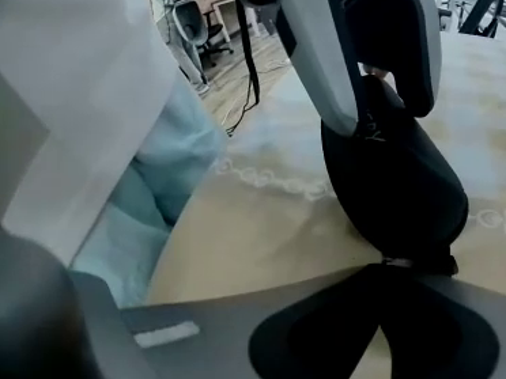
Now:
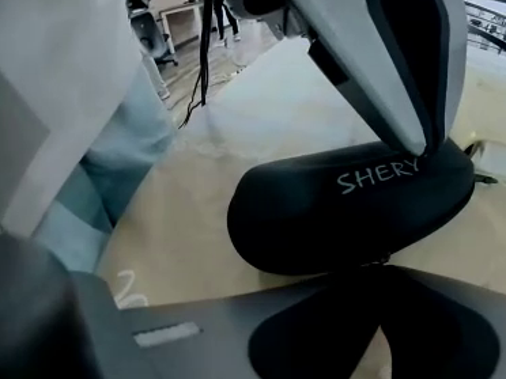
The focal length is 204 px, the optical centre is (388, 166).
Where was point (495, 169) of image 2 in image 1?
out of view
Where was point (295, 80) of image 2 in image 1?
hidden
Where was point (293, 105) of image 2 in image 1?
hidden
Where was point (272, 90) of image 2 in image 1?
hidden
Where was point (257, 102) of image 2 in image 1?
[303, 112]
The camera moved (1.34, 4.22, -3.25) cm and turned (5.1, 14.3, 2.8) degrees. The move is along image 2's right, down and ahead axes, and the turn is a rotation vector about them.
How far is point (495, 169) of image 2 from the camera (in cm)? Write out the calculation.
Same point in image 1: out of view, so can't triangulate
Depth by eye: about 18.4 cm
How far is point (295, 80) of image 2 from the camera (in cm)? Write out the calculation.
Same point in image 1: hidden, so can't triangulate
Depth by eye: about 26.6 cm
